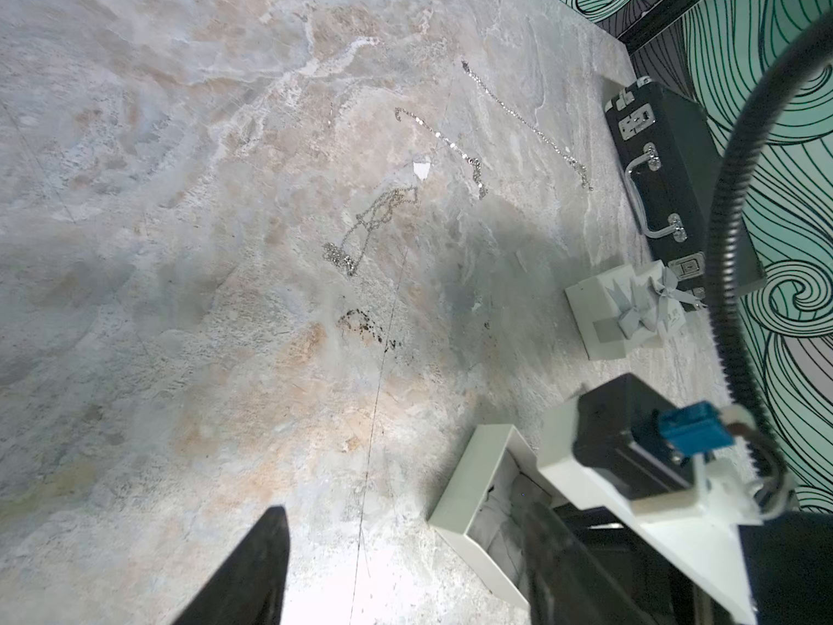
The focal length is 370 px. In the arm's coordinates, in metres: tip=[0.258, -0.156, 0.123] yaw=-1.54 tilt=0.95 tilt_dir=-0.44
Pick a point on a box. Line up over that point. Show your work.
Box: at (472, 503)
Going straight down, the gripper lands at: (284, 481)
Offset right in the picture ≈ 0.108 m
Offset up in the picture ≈ -0.014 m
Picture right, in the arm's axes = (cos(yaw), sin(yaw)) = (cos(-1.54), sin(-1.54)) = (0.031, -1.000)
Picture up, in the arm's axes = (-sin(yaw), cos(yaw)) = (1.000, 0.031)
Move = offset right × picture right + offset up × picture up = 0.108 × (0.031, -1.000) + (-0.014) × (1.000, 0.031) = (-0.011, -0.108) m
Goal = tip + move = (0.258, -0.156) + (-0.011, -0.108) = (0.247, -0.264) m
Length of the move = √((-0.011)² + (-0.108)²) = 0.109 m
Lined up before moving (within 0.02 m)? 0.109 ≥ 0.02, so no
